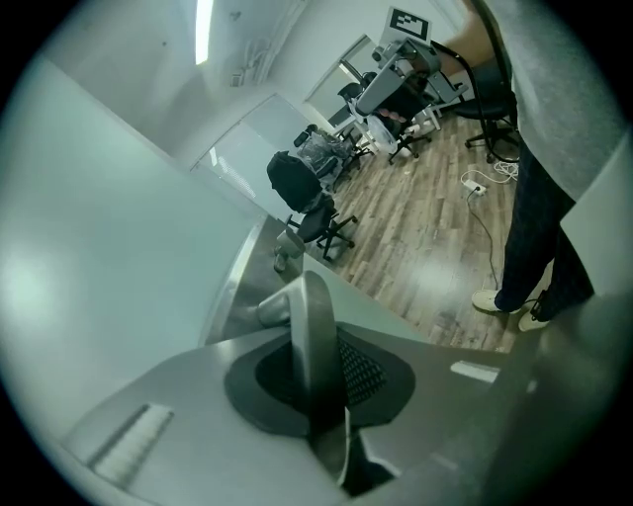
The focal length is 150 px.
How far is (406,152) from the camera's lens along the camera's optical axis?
64.05 inches

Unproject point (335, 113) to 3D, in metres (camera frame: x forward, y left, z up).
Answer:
(2.505, -0.400, 2.915)

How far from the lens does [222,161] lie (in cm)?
209.4

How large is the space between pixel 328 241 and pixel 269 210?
150.5 cm

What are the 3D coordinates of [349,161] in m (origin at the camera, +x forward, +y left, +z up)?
(2.482, -0.602, 1.623)

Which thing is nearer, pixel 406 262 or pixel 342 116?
pixel 406 262

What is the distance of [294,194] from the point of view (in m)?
1.513

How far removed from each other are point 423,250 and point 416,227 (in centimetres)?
22.4

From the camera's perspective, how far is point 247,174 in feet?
7.674

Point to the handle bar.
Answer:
(309, 336)

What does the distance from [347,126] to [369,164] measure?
3.071ft

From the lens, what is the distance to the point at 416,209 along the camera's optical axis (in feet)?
3.726

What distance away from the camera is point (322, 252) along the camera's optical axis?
1870 millimetres

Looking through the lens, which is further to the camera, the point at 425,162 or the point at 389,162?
the point at 389,162

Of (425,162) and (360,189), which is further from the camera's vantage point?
(360,189)

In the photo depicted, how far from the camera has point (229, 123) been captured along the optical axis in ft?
6.642

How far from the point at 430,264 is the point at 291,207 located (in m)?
1.467

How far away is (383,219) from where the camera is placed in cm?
138.1
